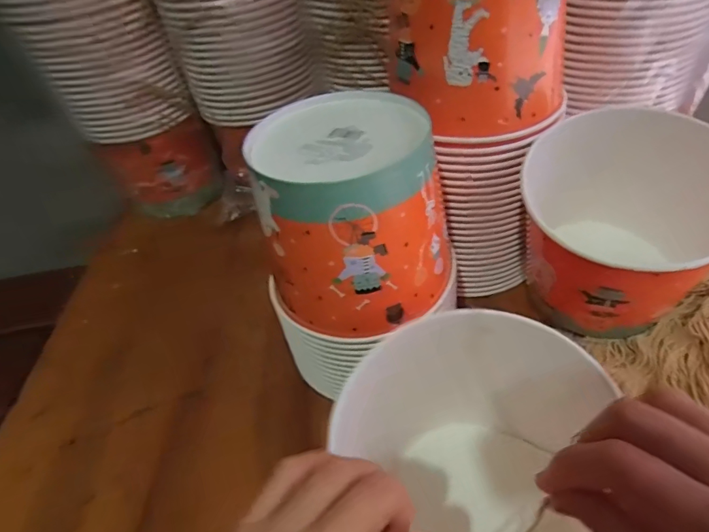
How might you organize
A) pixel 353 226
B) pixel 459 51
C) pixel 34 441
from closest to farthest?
pixel 353 226 → pixel 459 51 → pixel 34 441

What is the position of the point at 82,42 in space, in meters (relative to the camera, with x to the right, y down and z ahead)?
(-0.286, -0.236, 0.507)

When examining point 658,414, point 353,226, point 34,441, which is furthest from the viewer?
point 34,441

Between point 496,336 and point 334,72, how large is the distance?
1.297 ft

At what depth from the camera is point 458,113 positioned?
368mm

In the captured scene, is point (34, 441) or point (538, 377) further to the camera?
point (34, 441)

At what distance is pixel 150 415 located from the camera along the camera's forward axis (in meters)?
0.462

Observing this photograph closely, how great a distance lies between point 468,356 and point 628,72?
32.6 cm

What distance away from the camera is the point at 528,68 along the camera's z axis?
34.6 cm

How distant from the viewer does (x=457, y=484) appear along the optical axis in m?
0.350

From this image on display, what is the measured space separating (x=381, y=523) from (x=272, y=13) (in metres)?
0.505

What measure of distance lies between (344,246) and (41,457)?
34.5 centimetres

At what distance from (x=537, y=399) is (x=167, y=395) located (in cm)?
35.8

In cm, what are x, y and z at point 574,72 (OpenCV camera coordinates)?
(21.7, -19.1, 44.6)

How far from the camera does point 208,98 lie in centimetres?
57.3

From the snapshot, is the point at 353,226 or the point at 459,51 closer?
the point at 353,226

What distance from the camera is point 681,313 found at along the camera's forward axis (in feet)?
1.298

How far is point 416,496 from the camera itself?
35.0 centimetres

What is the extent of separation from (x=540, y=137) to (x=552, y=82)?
0.163ft

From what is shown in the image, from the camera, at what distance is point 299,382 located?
462 mm

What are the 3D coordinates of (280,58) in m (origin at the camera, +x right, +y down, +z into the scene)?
(-0.085, -0.240, 0.542)

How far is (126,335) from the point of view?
546mm

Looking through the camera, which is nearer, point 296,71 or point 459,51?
point 459,51
